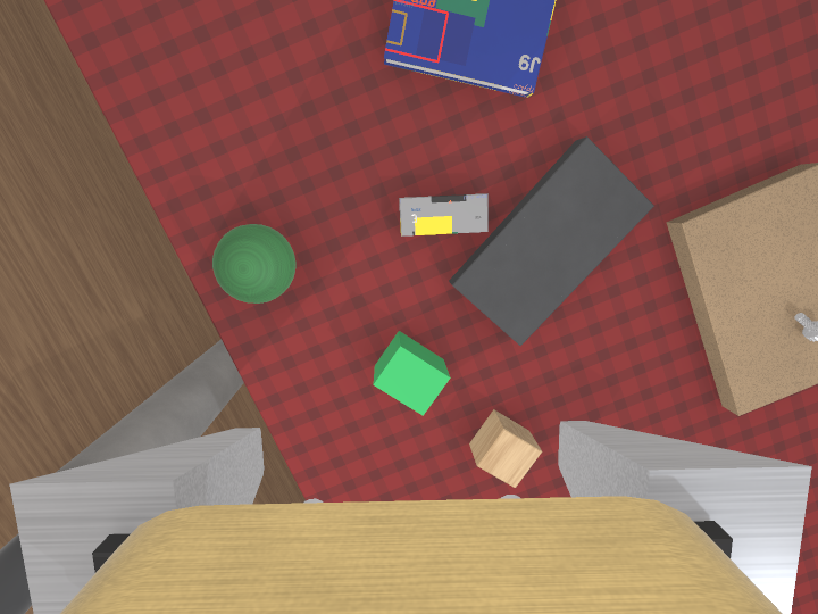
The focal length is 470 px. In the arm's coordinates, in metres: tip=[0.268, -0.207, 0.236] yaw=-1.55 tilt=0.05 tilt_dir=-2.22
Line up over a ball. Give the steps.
Ball: at (253, 263)
Going straight down, the gripper lands at: (394, 281)
Gap right in the image ≈ -0.109 m
Gap up in the image ≈ 0.027 m
Image right, in the arm's axes = (cos(yaw), sin(yaw)) = (cos(-1.55), sin(-1.55)) = (0.021, -1.000)
Image up, in the arm's axes = (-sin(yaw), cos(yaw)) = (1.000, 0.021)
Move = gap right × image right + gap up × image up = -0.109 × (0.021, -1.000) + 0.027 × (1.000, 0.021) = (0.025, 0.110) m
Goal = tip + move = (0.268, -0.207) + (0.025, 0.110) = (0.293, -0.097) m
Length of the move = √(0.025² + 0.110²) = 0.113 m
Lined up before the move (within 0.02 m)? 0.113 ≥ 0.02, so no
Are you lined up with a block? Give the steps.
Block: at (410, 373)
Going straight down, the gripper lands at: (394, 281)
Gap right in the image ≈ 0.011 m
Gap up in the image ≈ -0.073 m
Image right, in the arm's axes = (cos(yaw), sin(yaw)) = (cos(-1.55), sin(-1.55)) = (0.021, -1.000)
Image up, in the arm's axes = (-sin(yaw), cos(yaw)) = (1.000, 0.021)
Move = gap right × image right + gap up × image up = 0.011 × (0.021, -1.000) + (-0.073) × (1.000, 0.021) = (-0.073, -0.013) m
Goal = tip + move = (0.268, -0.207) + (-0.073, -0.013) = (0.195, -0.220) m
Length of the move = √((-0.073)² + (-0.013)²) = 0.074 m
Lined up (within 0.02 m)? 0.074 ≥ 0.02, so no
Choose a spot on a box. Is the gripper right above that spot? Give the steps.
Box: at (443, 214)
Going straight down, the gripper lands at: (394, 281)
Gap right in the image ≈ 0.044 m
Gap up in the image ≈ 0.060 m
Image right, in the arm's axes = (cos(yaw), sin(yaw)) = (cos(-1.55), sin(-1.55)) = (0.021, -1.000)
Image up, in the arm's axes = (-sin(yaw), cos(yaw)) = (1.000, 0.021)
Move = gap right × image right + gap up × image up = 0.044 × (0.021, -1.000) + 0.060 × (1.000, 0.021) = (0.061, -0.043) m
Goal = tip + move = (0.268, -0.207) + (0.061, -0.043) = (0.329, -0.250) m
Length of the move = √(0.061² + (-0.043)²) = 0.075 m
Lined up (within 0.02 m)? 0.075 ≥ 0.02, so no
